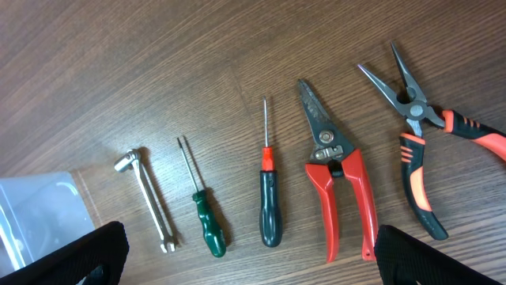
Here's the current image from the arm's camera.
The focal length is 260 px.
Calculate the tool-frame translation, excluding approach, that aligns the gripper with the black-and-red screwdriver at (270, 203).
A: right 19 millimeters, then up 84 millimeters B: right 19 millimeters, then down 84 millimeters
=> B: right 19 millimeters, then down 84 millimeters
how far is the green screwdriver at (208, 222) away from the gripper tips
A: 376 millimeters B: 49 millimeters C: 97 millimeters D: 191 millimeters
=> D: 191 millimeters
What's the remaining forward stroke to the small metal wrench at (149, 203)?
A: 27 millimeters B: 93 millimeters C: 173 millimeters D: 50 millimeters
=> C: 173 millimeters
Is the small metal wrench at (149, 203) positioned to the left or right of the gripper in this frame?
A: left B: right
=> A: left
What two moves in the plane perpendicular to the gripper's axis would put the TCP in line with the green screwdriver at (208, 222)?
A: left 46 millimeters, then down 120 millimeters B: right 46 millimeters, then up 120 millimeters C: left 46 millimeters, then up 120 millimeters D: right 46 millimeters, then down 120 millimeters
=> A: left 46 millimeters, then down 120 millimeters
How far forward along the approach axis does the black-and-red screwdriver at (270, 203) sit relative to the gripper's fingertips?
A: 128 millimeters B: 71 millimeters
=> A: 128 millimeters
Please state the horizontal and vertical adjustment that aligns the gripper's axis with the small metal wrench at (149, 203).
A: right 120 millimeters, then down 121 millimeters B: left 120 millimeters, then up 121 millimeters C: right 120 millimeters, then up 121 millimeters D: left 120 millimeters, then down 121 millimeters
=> D: left 120 millimeters, then down 121 millimeters
